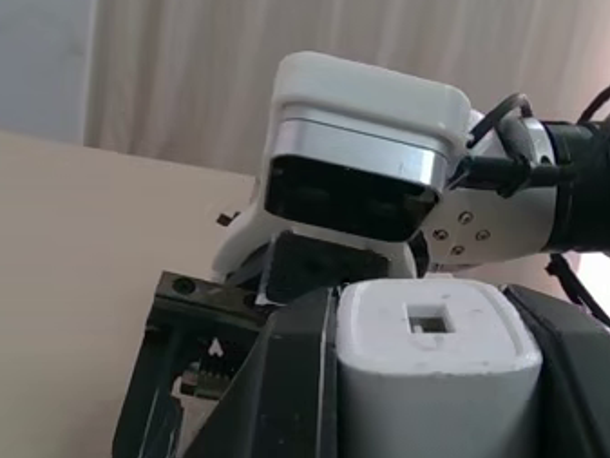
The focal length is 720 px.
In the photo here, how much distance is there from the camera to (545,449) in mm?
70

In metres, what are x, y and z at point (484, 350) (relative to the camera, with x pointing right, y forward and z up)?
(0.019, 0.073, -0.013)

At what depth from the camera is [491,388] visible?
0.227 ft

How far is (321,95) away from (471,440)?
0.105 m

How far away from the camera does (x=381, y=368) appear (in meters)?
0.071

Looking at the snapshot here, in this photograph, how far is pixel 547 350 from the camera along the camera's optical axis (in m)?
0.074

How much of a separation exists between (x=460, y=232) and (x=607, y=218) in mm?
62

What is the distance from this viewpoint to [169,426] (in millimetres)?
184

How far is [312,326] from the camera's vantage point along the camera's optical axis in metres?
0.080

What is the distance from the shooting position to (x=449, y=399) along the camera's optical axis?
0.069 m

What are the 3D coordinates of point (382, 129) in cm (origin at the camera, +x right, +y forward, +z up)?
(1.8, 16.2, 2.2)

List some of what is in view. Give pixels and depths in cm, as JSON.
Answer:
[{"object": "white charger", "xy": [426, 448], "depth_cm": 7.0}]

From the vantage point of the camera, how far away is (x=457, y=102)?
165 mm

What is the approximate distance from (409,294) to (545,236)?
0.722ft
